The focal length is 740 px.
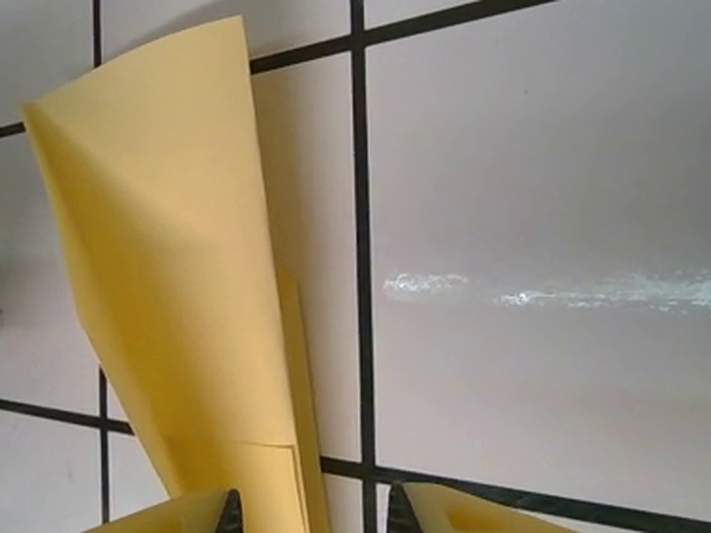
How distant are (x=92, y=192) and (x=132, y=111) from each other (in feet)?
0.094

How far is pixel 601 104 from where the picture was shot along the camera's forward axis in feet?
0.465

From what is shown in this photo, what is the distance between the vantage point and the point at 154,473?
0.215 m

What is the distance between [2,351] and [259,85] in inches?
5.90

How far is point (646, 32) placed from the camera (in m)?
0.137

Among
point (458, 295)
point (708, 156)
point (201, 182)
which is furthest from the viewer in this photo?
point (201, 182)

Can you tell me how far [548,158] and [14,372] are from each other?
204 mm

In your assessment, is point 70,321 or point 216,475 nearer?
point 216,475

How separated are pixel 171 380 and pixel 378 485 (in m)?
0.064

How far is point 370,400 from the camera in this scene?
0.564ft

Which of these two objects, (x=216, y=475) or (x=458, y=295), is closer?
(x=458, y=295)

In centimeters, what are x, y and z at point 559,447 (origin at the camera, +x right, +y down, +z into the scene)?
(3.9, 3.5, 14.7)

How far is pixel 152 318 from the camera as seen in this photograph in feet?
0.658

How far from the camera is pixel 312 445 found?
0.588ft

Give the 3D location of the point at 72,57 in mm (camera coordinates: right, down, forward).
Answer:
(-94, -69, 237)

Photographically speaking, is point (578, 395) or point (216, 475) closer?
point (578, 395)

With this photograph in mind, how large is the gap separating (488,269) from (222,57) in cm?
8.1

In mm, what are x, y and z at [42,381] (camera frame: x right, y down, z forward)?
(-108, 40, 249)

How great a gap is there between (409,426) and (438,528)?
3.51 inches

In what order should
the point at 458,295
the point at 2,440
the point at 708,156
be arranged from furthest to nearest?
the point at 2,440 > the point at 458,295 > the point at 708,156

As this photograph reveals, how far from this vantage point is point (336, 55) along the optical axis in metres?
0.176

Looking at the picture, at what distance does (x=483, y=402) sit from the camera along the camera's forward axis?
0.156 metres

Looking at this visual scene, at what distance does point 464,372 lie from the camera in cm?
15.8
